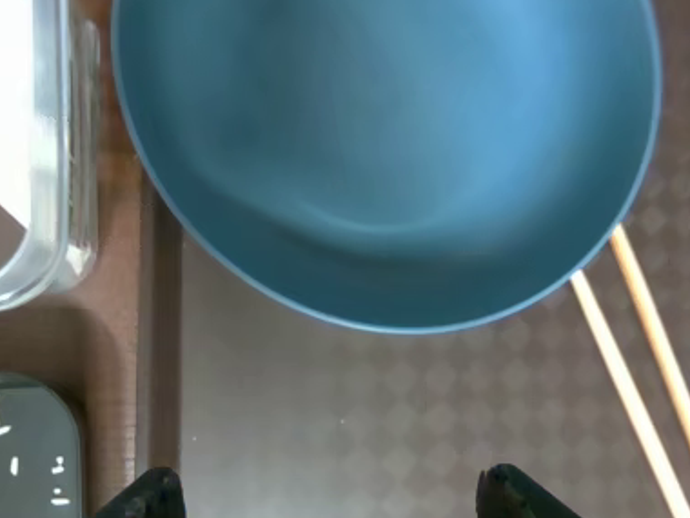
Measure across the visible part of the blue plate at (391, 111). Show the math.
Actual size ≈ 19.0 cm
Opposite edges: (137, 146), (650, 146)
Apparent size = 650 − 137 = 513 px
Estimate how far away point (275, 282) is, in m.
0.204
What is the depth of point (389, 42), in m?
0.258
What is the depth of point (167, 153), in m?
0.215
